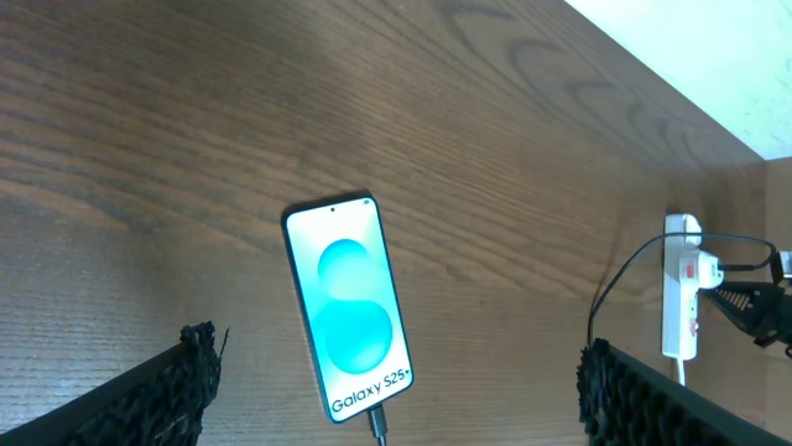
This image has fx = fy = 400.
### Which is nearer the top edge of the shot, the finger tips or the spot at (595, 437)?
The finger tips

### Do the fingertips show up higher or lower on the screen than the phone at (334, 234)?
Lower

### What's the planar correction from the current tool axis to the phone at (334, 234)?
47 millimetres left; 64 millimetres down

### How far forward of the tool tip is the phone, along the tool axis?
Around 189 millimetres

